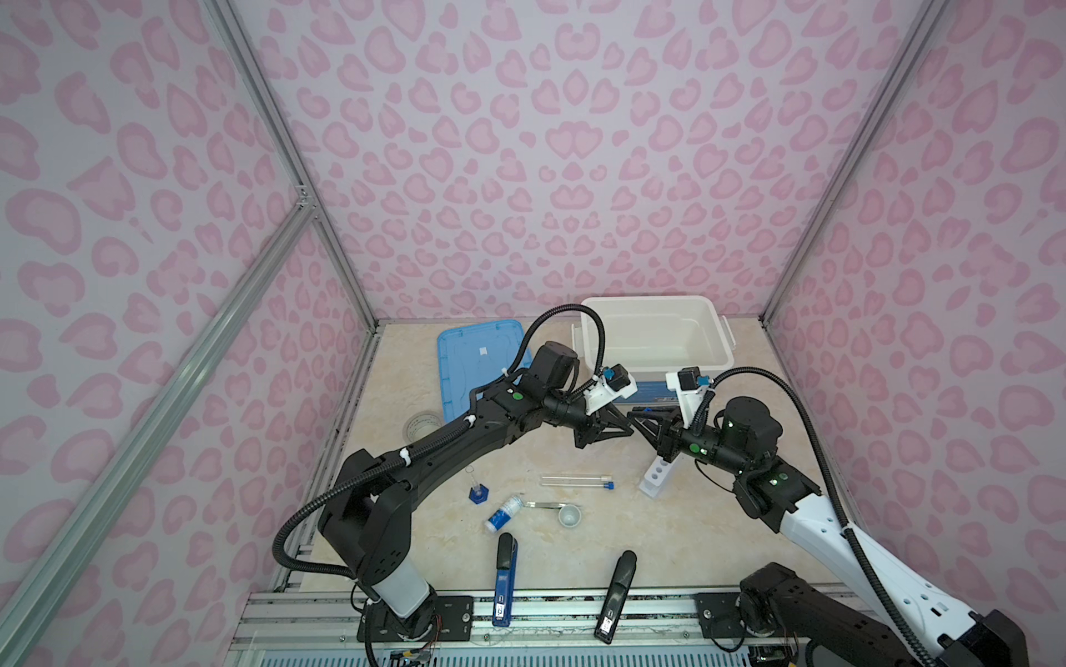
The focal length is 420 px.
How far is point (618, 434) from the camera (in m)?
0.727
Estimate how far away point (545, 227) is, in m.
1.039
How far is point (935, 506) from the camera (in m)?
0.745
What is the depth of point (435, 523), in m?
0.864
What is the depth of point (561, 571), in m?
0.805
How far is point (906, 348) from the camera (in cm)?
80.5
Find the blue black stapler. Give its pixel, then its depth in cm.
(506, 562), 76.7 cm
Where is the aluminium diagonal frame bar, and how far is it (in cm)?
(288, 236), 84.0 cm
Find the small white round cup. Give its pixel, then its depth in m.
(569, 516), 0.855 m
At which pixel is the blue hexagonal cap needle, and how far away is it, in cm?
(477, 493), 88.9 cm
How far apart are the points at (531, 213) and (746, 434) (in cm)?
70.6
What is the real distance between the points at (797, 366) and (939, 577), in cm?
55.3
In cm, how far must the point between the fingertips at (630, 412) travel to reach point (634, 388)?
8.0
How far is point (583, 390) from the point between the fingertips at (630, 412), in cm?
13.0
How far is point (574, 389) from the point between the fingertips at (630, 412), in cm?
14.1
